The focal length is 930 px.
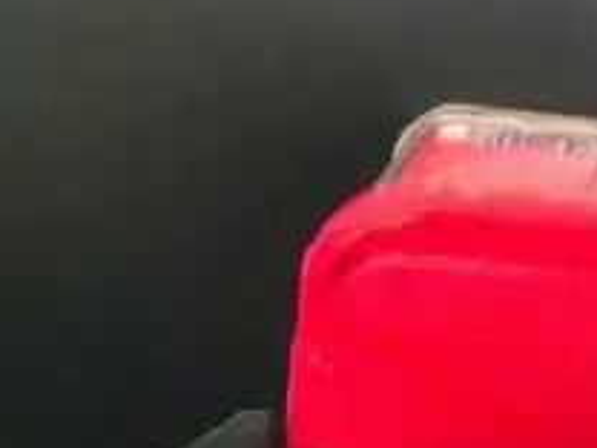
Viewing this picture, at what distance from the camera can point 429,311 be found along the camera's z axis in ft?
0.284

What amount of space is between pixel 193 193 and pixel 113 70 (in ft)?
0.087

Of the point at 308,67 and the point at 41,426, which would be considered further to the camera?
the point at 41,426

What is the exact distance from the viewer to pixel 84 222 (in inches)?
7.42

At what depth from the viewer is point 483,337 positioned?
86mm

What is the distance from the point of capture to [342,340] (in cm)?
8.9

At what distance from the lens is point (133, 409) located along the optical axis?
0.197m

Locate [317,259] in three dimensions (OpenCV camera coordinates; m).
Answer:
(0.002, 0.004, 0.090)

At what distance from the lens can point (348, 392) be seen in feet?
0.297

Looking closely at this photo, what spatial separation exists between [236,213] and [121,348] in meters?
0.039

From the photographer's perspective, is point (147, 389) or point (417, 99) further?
point (147, 389)

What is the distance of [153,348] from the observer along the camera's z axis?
0.630 ft

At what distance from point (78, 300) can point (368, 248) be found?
119 millimetres

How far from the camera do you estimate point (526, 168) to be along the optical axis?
0.098 meters

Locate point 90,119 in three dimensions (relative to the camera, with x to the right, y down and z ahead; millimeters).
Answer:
(-38, -19, 183)

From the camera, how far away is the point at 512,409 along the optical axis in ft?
0.288

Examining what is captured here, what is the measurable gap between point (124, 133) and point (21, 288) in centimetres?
4.0

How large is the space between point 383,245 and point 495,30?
8.7 cm

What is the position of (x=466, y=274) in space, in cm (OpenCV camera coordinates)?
(1.6, 0.5, 8.5)

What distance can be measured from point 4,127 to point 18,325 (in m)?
0.041
